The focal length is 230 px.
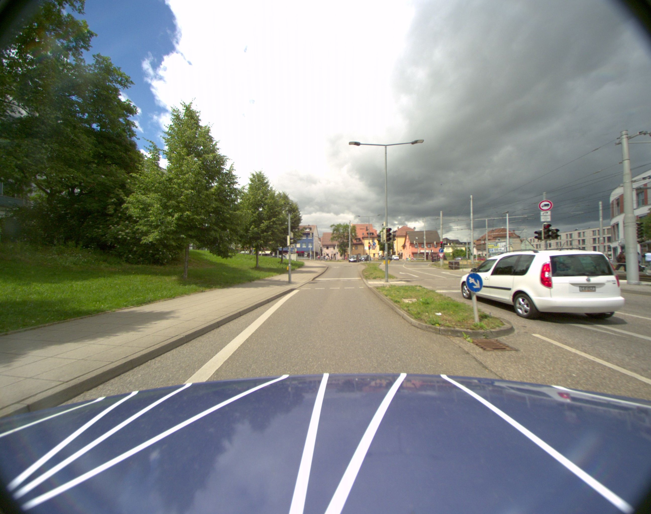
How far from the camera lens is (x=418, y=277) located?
1880cm

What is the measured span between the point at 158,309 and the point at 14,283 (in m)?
6.11

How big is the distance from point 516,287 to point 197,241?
518 inches

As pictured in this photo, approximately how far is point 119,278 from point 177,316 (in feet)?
24.5

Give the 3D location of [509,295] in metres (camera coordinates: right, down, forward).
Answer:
(4.61, 0.90, 5.76)

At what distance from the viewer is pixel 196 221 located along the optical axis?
33.6 feet

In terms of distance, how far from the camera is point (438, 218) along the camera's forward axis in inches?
1317

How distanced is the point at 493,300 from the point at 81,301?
11814 millimetres

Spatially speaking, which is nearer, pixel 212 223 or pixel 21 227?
pixel 212 223

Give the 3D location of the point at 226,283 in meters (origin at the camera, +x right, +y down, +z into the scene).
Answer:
(-5.52, 1.32, 12.62)

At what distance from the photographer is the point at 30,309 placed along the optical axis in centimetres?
563

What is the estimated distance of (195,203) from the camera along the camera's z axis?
33.9 ft

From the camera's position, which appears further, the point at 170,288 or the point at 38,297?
the point at 170,288

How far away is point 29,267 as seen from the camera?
10367 millimetres

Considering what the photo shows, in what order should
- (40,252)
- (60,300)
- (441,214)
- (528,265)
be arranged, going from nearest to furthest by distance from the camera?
1. (528,265)
2. (60,300)
3. (40,252)
4. (441,214)

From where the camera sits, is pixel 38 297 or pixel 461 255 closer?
pixel 38 297

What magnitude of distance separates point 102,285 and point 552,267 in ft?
47.6

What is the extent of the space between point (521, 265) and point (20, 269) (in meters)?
18.8

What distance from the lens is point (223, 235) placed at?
1111 cm

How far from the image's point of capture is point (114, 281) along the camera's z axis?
9.92 m

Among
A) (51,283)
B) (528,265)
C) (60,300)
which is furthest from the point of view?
(51,283)

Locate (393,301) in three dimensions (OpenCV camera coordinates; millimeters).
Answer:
(2440, 1507, 8317)

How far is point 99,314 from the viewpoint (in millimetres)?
5973
